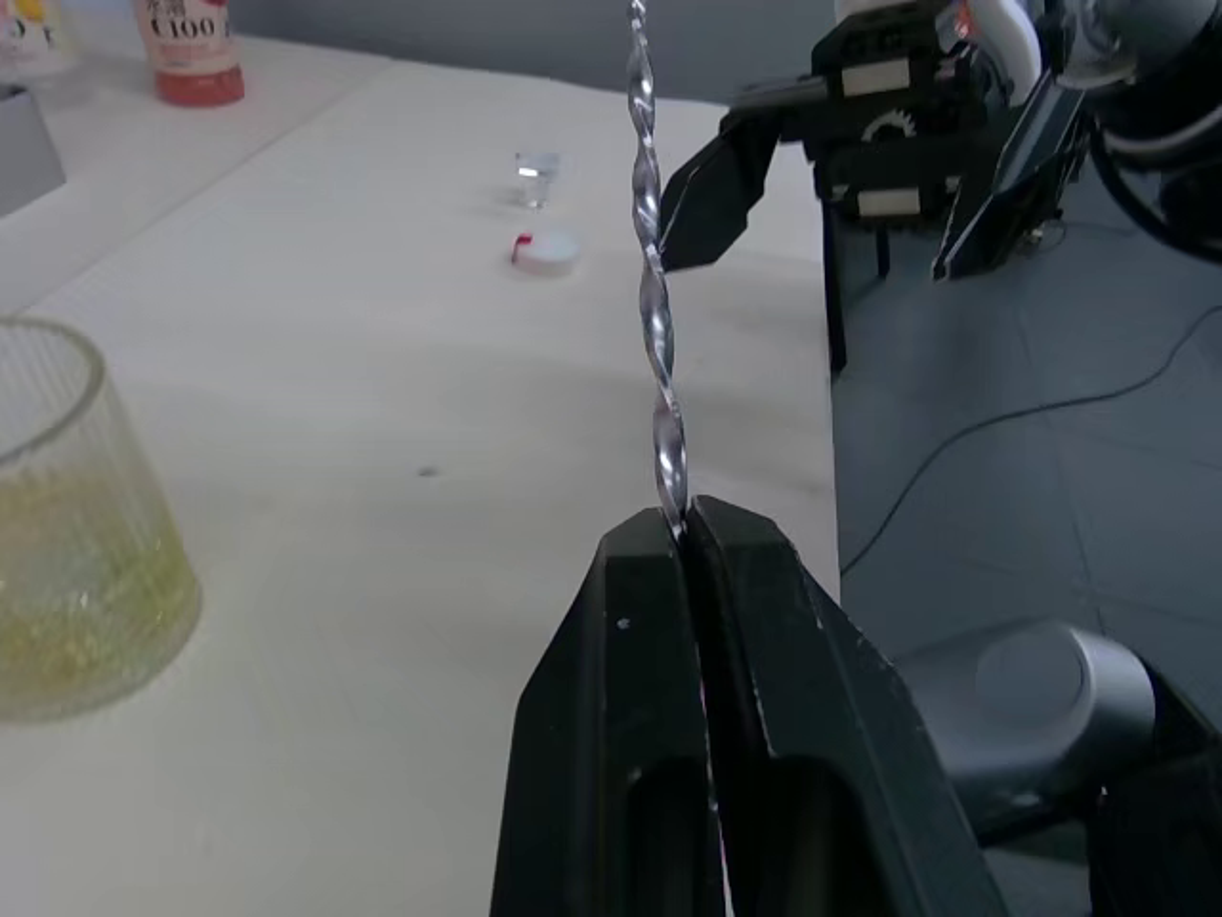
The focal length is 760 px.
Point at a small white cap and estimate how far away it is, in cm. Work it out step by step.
Position in the image: (545, 253)
Edges: (512, 253), (579, 253)
Size in the image = 579 - 512 = 67 px
Physical size ≈ 3.8 cm
Depth = focal length × physical size / size in the image = 760 × 3.8 / 67 = 43.1 cm
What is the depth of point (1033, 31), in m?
0.21
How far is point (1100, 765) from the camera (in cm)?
35.7
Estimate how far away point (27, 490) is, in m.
0.18
